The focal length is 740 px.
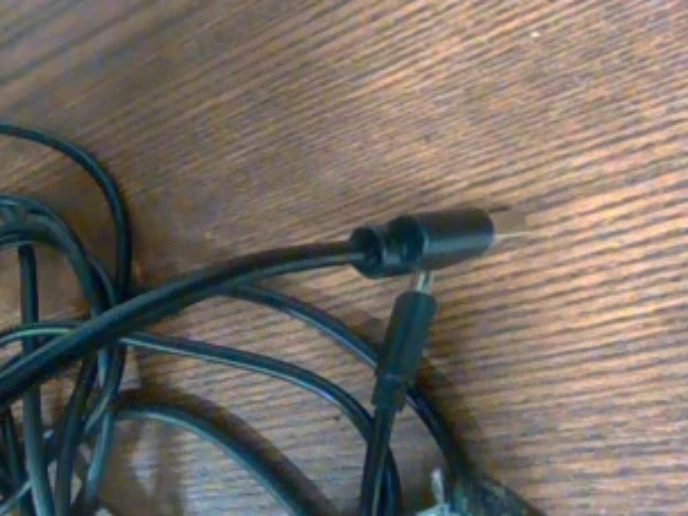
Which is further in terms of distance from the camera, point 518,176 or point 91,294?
point 91,294

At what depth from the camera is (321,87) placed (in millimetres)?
157

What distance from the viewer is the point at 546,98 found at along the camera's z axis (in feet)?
0.449

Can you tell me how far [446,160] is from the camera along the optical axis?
14.4 cm

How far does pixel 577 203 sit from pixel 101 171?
0.368 ft

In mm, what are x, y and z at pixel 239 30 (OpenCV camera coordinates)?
(-24, -52, 167)

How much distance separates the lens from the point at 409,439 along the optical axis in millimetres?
143

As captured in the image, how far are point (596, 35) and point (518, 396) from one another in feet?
0.209

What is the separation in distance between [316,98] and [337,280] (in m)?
0.039

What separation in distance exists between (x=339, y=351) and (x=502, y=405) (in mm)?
33

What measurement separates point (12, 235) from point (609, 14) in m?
0.150

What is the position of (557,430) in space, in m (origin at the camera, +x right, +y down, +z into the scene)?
(0.035, 0.029, 0.132)

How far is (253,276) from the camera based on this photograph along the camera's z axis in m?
0.147

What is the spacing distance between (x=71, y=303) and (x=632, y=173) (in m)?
0.132

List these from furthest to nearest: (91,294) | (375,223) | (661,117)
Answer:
(91,294), (375,223), (661,117)

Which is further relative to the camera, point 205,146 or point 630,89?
point 205,146

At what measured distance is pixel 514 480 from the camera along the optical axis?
0.135 metres

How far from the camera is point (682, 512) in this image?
0.407 feet

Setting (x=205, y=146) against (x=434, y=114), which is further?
(x=205, y=146)

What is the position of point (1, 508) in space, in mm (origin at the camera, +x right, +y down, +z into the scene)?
(-86, 63, 175)

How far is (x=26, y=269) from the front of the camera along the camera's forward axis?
188 millimetres

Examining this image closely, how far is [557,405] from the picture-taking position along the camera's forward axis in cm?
13.2

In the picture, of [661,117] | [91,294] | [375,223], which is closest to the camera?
[661,117]
